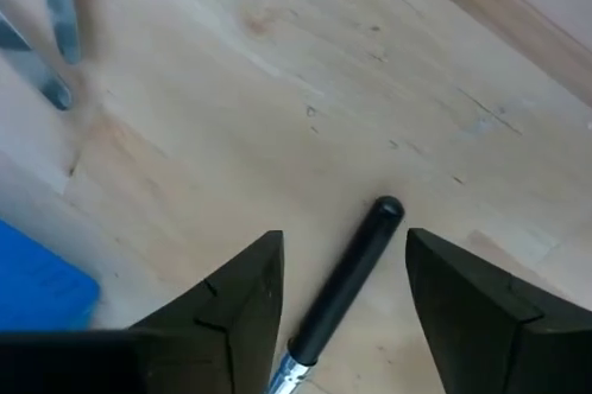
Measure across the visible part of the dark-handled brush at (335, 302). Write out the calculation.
Actual span ~ 1.1 cm
Edge pixels: (318, 292), (348, 310)
Span in the image = sqrt((348 - 318)**2 + (310 - 292)**2) = 35 px
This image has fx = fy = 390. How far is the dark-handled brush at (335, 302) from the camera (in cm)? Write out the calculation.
Depth = focal length * actual span / span in the image = 390 * 1.1 / 35 = 12.3 cm
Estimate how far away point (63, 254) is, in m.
0.16
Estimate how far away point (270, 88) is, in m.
0.12
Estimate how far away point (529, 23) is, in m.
0.09
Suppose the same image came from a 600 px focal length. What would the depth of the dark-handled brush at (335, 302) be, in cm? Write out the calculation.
Depth = focal length * actual span / span in the image = 600 * 1.1 / 35 = 18.9 cm
